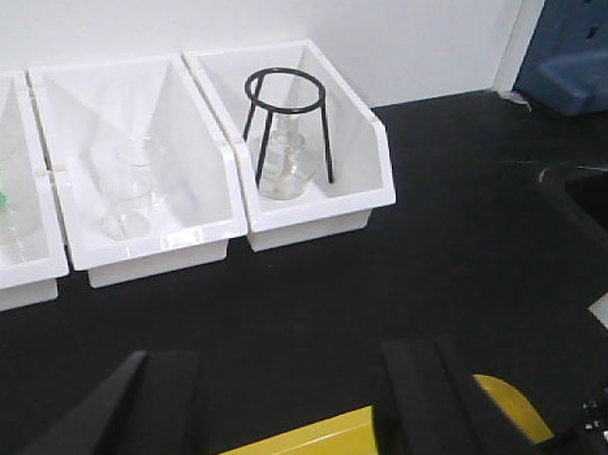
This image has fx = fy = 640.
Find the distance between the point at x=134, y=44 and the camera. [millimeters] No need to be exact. 675 mm.
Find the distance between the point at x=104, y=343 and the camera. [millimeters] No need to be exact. 552 mm.
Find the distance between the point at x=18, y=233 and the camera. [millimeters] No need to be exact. 608 mm.
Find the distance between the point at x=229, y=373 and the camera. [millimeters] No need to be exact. 543 mm.
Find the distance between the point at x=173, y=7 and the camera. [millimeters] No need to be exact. 665 mm.
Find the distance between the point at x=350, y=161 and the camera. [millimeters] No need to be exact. 686 mm.
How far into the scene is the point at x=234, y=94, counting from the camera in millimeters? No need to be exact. 723 mm.
